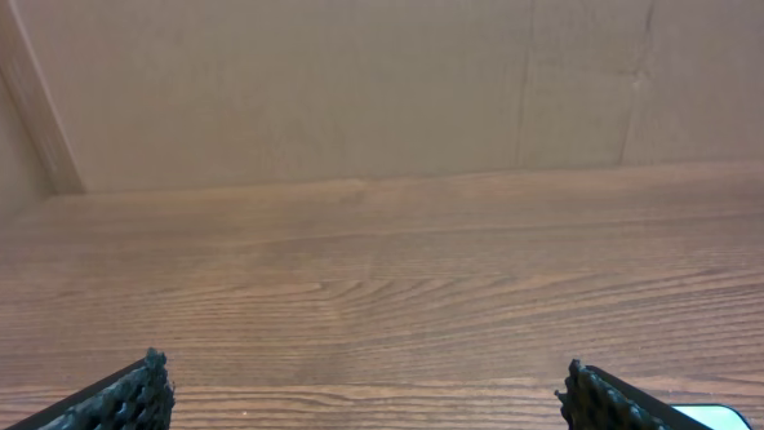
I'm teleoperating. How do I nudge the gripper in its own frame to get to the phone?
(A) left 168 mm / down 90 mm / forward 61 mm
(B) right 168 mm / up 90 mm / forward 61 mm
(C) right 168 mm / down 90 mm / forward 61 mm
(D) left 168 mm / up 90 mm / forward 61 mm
C
